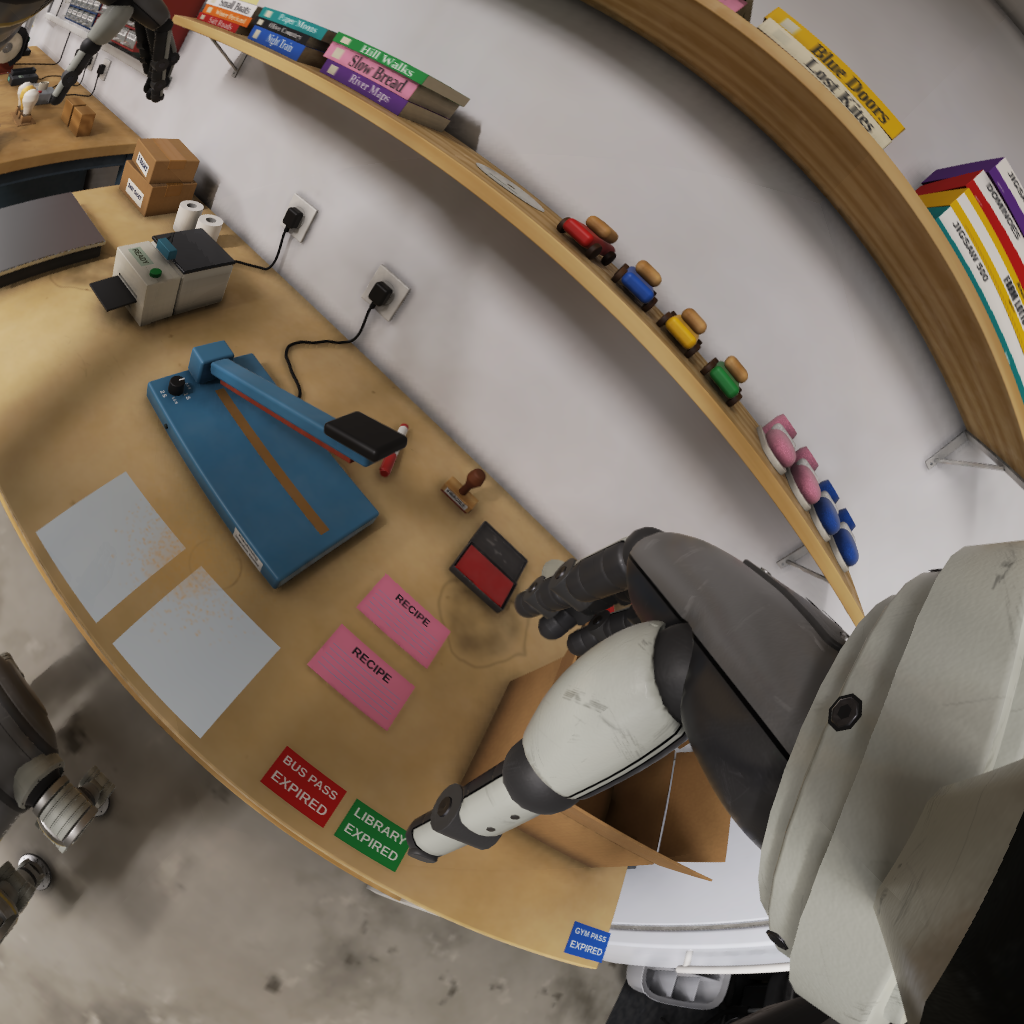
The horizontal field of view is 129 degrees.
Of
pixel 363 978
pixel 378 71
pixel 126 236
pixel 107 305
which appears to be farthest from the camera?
pixel 363 978

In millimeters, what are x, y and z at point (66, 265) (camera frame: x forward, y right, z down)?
(455, -815, -451)

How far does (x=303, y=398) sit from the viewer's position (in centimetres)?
70.6

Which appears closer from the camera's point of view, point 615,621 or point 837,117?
point 615,621

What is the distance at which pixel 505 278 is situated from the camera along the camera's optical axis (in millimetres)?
708

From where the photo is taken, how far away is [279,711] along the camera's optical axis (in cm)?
43.3

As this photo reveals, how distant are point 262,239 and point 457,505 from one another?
77.6cm

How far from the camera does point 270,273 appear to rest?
817mm

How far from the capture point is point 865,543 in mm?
699

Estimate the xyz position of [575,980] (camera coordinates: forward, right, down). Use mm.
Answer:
(1045, 237, 1751)

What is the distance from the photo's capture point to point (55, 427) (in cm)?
37.8

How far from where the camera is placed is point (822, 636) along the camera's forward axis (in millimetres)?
55

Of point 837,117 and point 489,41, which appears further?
point 489,41

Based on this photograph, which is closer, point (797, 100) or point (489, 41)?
point (797, 100)

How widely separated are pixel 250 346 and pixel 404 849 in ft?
2.660

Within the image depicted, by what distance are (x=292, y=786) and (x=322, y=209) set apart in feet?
3.235

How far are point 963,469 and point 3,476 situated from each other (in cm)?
147.6

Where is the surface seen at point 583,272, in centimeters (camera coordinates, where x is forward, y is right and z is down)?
(45.2, 7.9, -26.4)

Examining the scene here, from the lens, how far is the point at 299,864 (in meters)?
0.892

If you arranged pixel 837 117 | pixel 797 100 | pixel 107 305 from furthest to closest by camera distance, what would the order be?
1. pixel 107 305
2. pixel 797 100
3. pixel 837 117

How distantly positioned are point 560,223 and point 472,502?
48.8 centimetres

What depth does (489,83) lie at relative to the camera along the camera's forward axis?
20.49 inches

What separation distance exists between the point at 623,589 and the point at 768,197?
2.319ft
